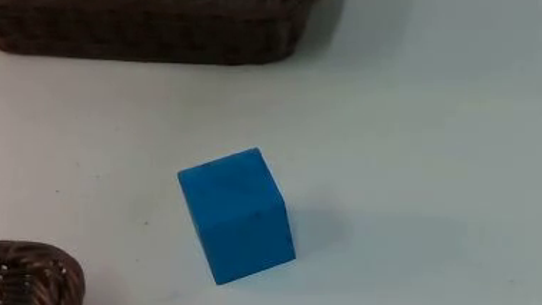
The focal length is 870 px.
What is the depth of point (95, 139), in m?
0.591
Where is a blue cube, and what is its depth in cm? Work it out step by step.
Pixel: (235, 201)
Endpoints: (221, 159), (258, 271)
Size in pixels = sqrt((258 - 221)^2 + (271 - 159)^2) = 118 px
True size: about 6.8 cm
Distance from the camera = focal length * true size / size in pixels = 870 * 6.8 / 118 = 50.1 cm
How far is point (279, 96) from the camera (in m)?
0.613
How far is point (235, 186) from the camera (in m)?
0.486
